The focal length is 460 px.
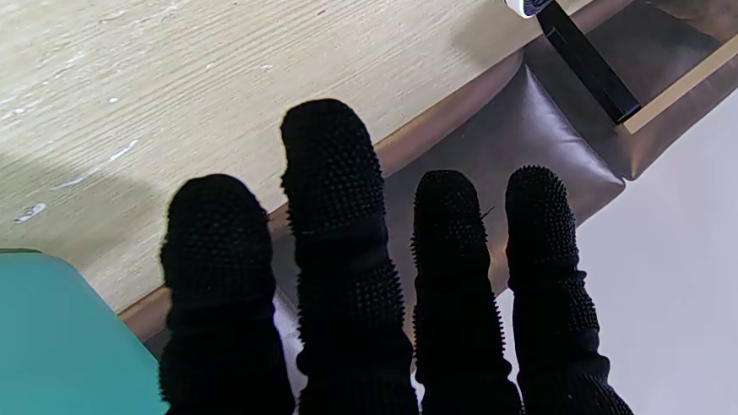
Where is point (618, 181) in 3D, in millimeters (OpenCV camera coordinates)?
(303, -32, 522)

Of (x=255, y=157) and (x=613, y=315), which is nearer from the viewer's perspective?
(x=255, y=157)

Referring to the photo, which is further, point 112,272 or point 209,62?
point 112,272

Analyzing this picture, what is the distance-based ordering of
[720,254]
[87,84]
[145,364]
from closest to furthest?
[87,84] < [145,364] < [720,254]

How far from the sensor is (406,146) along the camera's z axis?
540 mm

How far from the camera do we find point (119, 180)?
289 millimetres

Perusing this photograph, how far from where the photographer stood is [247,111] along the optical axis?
31.1 centimetres

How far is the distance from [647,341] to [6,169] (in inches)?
21.95

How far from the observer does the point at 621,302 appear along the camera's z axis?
49.1cm

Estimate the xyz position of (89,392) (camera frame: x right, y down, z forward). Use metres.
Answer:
(-0.127, 0.086, 0.234)

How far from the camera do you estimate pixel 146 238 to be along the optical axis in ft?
1.247

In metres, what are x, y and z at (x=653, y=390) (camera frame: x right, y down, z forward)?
(0.314, 0.204, 0.464)

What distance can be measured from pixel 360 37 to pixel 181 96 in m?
0.123

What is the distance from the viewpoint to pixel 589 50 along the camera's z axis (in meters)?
0.383

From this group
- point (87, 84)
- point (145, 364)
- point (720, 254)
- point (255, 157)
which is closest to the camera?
point (87, 84)

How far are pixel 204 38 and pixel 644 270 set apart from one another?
49.9 cm

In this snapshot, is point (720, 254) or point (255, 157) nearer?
point (255, 157)

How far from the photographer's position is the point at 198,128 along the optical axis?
0.292m

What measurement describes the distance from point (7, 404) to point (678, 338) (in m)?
0.564

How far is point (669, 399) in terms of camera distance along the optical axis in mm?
459

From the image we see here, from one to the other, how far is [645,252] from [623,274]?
38mm

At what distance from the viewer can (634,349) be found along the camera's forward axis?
0.477m

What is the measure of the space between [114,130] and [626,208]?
0.508m
